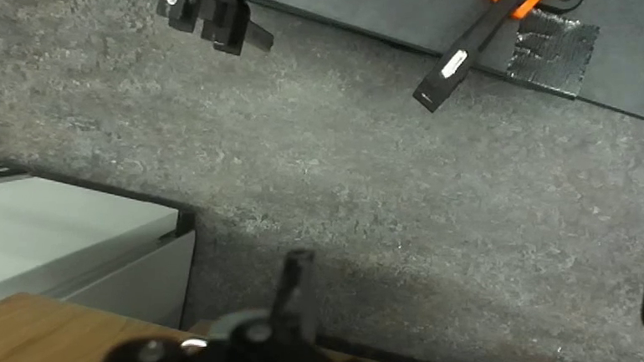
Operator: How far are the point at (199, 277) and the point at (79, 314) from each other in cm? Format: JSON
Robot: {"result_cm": 76.2}
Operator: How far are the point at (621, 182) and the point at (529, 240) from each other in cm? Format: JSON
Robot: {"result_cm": 20.0}
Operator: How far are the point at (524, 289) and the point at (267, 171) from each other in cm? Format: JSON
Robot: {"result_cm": 55.6}
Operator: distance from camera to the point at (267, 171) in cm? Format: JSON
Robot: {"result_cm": 123.8}
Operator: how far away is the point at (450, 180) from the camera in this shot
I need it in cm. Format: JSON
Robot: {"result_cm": 116.9}
